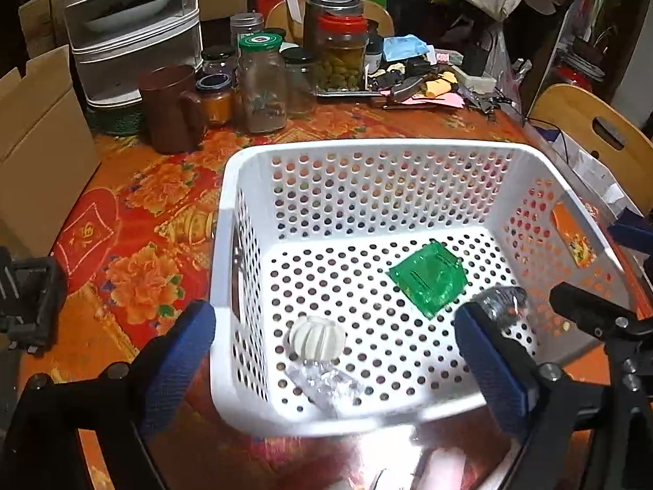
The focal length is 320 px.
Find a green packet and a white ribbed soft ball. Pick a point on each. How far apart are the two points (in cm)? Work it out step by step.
Green packet: at (428, 275), depth: about 30.3 cm
White ribbed soft ball: at (317, 338), depth: about 23.7 cm
Gap in the image plane: about 11.1 cm
Depth gap = 30.3 - 23.7 = 6.6 cm
Distance = sqrt(gap in the image plane^2 + depth gap^2) = sqrt(11.1^2 + 6.6^2) = 12.9 cm
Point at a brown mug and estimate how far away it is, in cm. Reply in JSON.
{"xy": [171, 109], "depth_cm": 38.4}
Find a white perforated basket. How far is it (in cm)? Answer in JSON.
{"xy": [260, 161], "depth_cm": 25.5}
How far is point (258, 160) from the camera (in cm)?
25.2
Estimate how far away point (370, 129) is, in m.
0.507
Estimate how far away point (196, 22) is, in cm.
44.9
